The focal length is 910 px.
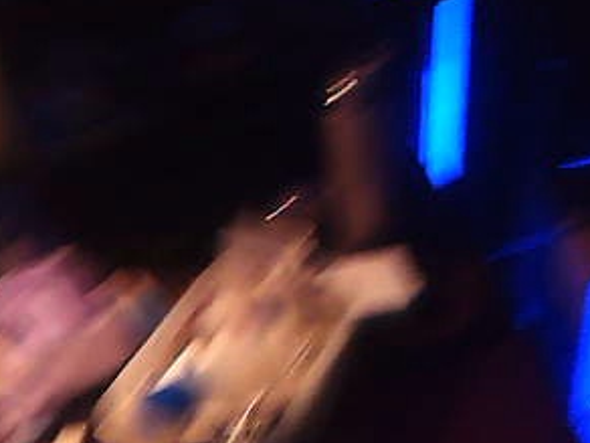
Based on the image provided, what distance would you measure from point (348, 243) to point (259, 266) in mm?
178

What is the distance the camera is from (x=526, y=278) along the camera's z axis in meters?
1.01

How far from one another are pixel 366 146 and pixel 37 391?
1.268ft

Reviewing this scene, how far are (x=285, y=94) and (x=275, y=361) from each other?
0.60m

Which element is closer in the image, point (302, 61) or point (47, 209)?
point (47, 209)

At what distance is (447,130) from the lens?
4.106 feet

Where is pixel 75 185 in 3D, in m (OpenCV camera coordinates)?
(-0.275, -0.047, 1.136)

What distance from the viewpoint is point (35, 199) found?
1.11m

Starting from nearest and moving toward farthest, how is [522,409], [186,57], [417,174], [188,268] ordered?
[522,409] → [188,268] → [417,174] → [186,57]

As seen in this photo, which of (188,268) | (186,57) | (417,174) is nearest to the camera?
(188,268)

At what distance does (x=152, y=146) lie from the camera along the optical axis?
3.939 feet

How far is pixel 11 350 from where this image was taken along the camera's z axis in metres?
0.82

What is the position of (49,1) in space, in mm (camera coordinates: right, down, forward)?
(-341, -307, 1273)

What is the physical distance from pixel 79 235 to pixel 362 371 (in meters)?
0.39

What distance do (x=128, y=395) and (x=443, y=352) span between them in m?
0.30

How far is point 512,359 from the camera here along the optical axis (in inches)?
33.54

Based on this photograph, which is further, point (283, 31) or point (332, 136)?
point (283, 31)

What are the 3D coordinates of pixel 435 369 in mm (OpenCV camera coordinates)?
(127, 135, 847)

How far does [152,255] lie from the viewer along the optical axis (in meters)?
1.01

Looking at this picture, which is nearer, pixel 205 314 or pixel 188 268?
pixel 205 314

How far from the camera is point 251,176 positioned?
1124 millimetres

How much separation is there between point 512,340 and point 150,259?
389mm

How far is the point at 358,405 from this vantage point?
0.82 m
